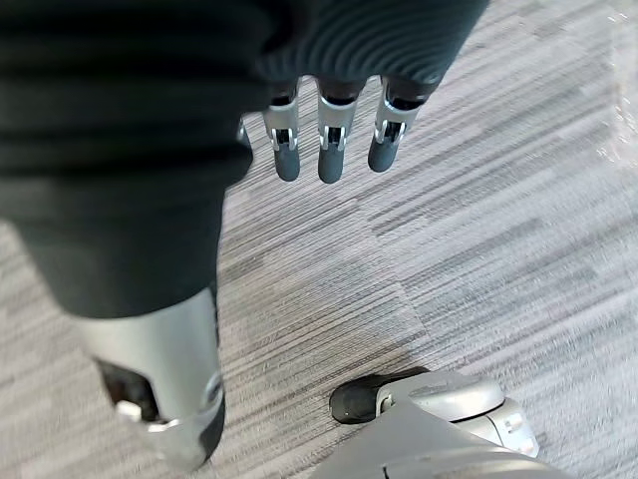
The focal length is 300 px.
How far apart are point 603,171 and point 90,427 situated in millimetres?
1048

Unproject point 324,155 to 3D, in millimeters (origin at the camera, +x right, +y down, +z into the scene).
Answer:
(8, -55, 172)

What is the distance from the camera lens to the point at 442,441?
0.231 m

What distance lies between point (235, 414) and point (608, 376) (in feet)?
1.999

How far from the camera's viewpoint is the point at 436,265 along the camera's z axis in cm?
55.2

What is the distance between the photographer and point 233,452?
51.5 cm

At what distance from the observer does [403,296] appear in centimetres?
54.5

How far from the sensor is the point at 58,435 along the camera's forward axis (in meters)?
0.529

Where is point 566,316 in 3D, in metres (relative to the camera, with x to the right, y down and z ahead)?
(0.428, 0.110, 0.502)

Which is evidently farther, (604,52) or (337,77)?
(604,52)

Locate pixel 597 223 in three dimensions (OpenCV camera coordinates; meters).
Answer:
(0.515, -0.051, 0.536)

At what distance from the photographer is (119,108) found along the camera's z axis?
0.045 m

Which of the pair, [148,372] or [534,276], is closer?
[148,372]

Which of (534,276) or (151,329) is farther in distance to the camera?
(534,276)

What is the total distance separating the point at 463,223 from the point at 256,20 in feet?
1.954

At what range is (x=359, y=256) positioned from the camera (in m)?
0.574

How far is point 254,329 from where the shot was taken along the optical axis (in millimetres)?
557

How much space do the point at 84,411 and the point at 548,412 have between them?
30.74 inches

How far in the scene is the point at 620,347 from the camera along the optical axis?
0.474m

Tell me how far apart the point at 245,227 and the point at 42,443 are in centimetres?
53.5

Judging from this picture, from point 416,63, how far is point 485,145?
64.2 centimetres
